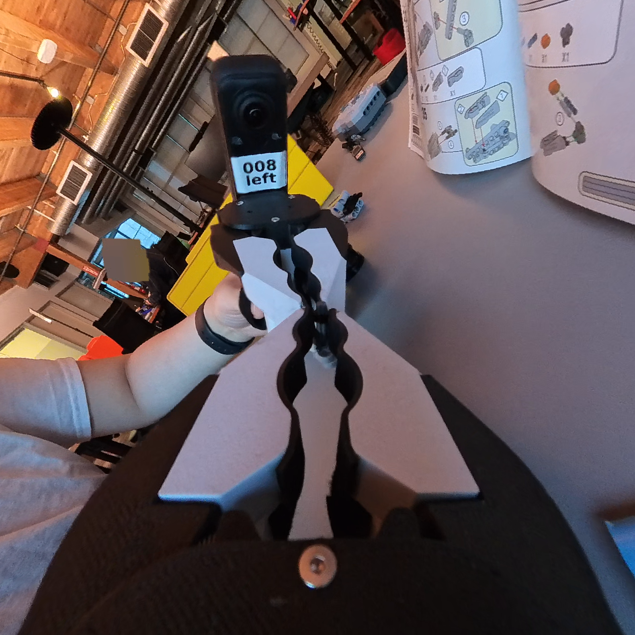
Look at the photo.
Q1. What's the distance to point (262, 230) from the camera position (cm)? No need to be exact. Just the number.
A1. 22

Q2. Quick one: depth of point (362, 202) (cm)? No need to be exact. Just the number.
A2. 35

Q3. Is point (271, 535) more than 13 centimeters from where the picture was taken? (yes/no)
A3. Yes.

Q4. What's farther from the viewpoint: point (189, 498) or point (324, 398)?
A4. point (324, 398)

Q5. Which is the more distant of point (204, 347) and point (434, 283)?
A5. point (204, 347)

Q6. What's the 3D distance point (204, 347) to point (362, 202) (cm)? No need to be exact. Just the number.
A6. 23

